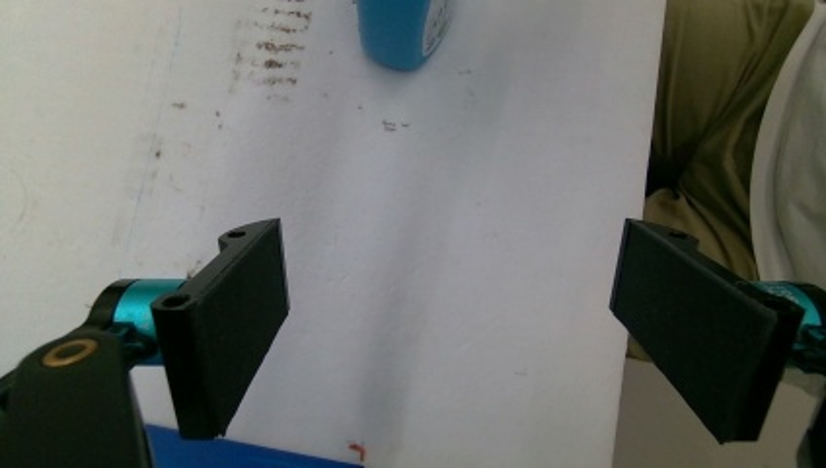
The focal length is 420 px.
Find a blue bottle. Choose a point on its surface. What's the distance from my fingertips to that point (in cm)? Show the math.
Where the fingertips would meet: pixel (449, 262), depth ≈ 11.4 cm
Blue bottle: pixel (402, 24), depth ≈ 21.3 cm
Ahead = object depth - fingertip depth = 21.3 - 11.4 = 9.9 cm
Right of the fingertips ≈ -1.5 cm
Down from the fingertips ≈ -11.3 cm
Straight-line distance = sqrt(ahead^2 + right^2 + down^2) = sqrt(9.9^2 + (-1.5)^2 + (-11.3)^2) = 15.1 cm
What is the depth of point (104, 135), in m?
0.248
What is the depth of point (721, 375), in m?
0.072
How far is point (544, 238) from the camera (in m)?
0.255
